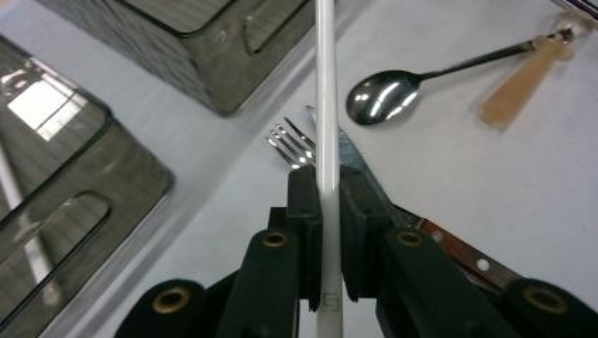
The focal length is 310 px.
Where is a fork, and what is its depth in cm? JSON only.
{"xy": [298, 154], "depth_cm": 20.3}
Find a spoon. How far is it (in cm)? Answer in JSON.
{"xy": [381, 96], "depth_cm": 21.0}
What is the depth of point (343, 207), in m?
0.091
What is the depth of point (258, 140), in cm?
21.2
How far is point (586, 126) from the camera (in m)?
0.202
